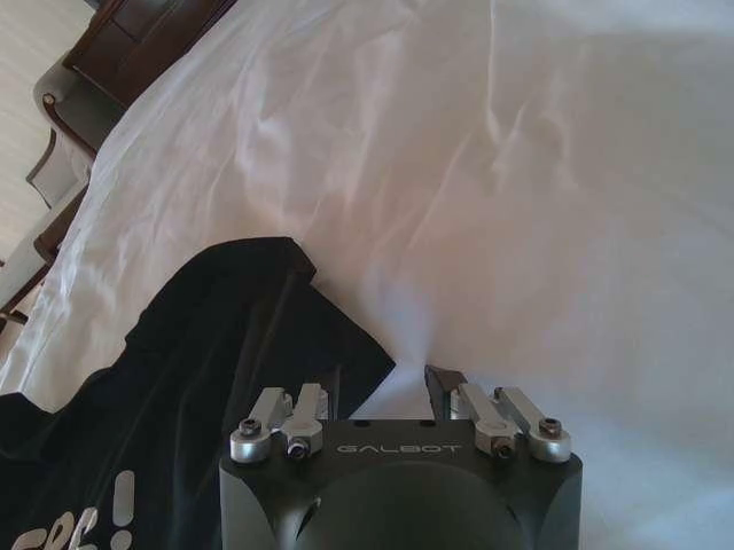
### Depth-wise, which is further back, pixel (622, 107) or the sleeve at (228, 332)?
sleeve at (228, 332)

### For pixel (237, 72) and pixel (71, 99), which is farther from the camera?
pixel (71, 99)

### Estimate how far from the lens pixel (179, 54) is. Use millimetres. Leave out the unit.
2567

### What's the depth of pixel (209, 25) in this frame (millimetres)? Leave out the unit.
2511

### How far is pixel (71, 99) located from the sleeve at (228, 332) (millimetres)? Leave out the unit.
2928

